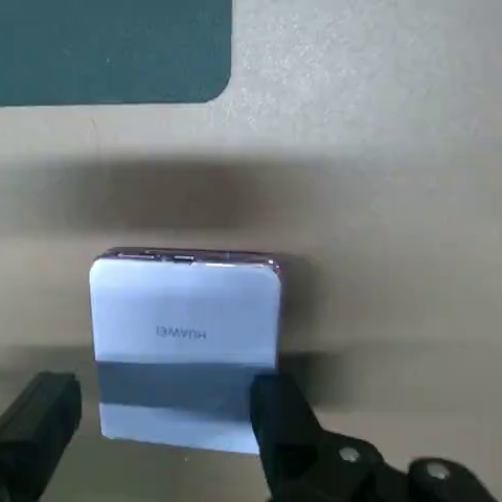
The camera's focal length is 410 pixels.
The breadth of the phone is about 6.8 centimeters.
Relative to the camera, the phone sits at a depth of 14.6 centimeters.
